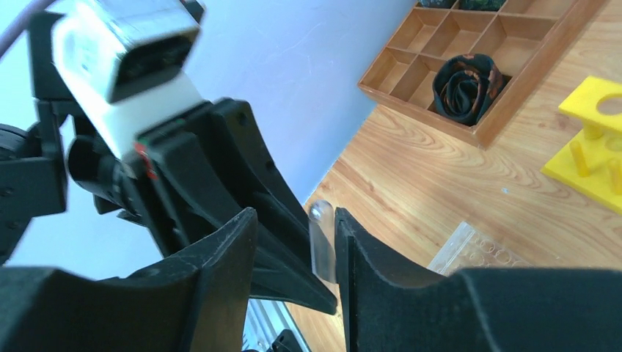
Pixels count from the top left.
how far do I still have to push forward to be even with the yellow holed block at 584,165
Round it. 14 cm
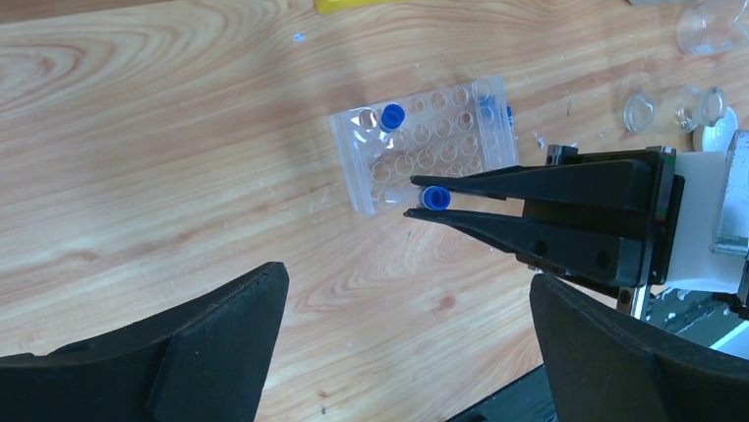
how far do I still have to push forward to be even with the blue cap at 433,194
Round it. 8 cm
